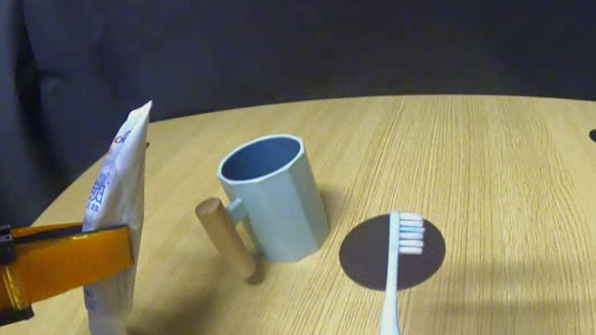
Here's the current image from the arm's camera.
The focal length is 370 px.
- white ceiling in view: false
- d(point (459, 115), the dark round coaster near (422, 261)): 0.301 meters
- pixel of the cup: (275, 194)
- nearer of point (454, 285) and point (357, 123): point (454, 285)
